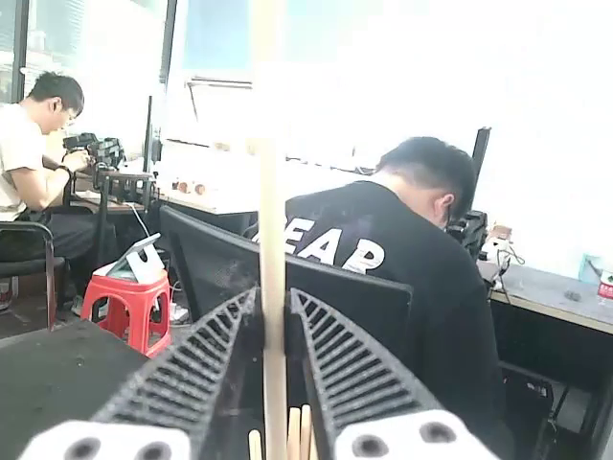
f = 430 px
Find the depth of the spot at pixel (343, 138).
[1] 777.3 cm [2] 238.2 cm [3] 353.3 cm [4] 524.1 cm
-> 2
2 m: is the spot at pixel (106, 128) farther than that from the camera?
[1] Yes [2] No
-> 1
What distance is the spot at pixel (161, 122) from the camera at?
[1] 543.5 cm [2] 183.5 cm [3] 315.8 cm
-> 3
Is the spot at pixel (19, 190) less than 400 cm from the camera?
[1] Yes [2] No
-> 1
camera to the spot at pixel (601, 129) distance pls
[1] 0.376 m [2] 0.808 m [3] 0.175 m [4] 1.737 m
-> 4
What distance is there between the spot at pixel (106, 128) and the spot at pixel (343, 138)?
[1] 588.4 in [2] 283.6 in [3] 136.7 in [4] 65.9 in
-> 4
